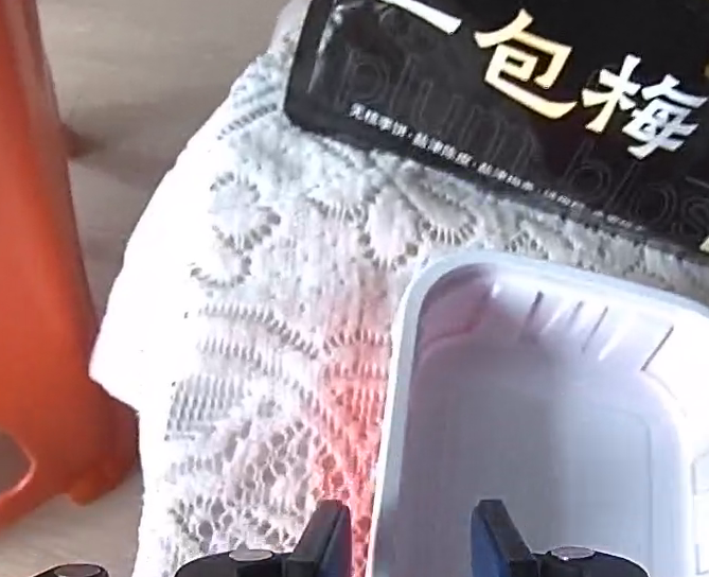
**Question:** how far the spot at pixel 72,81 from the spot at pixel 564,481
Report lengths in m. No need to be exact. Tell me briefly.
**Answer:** Close to 0.78 metres.

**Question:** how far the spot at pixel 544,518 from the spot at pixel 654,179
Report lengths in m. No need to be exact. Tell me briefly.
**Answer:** Close to 0.12 metres.

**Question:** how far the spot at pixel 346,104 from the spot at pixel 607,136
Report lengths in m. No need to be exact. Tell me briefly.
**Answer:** Close to 0.09 metres.

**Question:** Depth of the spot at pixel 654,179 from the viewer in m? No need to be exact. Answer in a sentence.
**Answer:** I'd estimate 0.26 metres.

